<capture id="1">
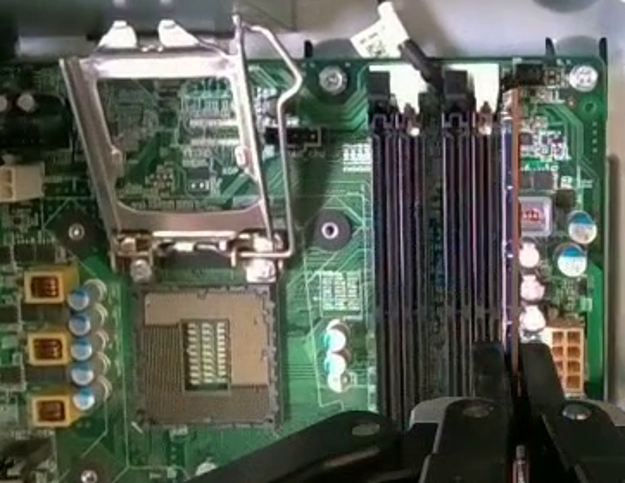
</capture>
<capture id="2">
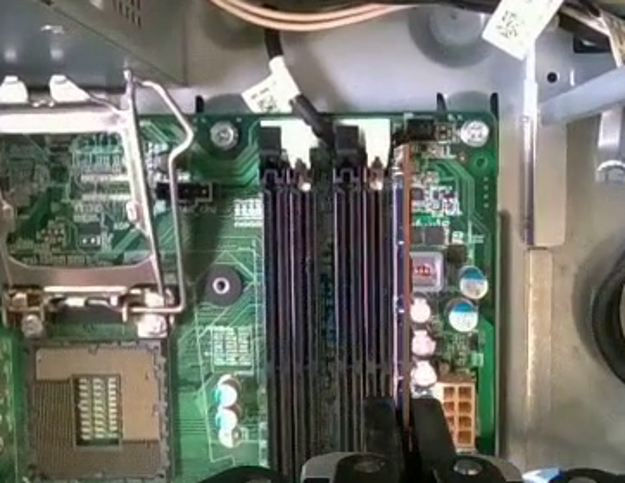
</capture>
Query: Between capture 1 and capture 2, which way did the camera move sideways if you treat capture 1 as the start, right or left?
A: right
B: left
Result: A
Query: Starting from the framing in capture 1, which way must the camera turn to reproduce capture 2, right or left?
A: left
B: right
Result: B
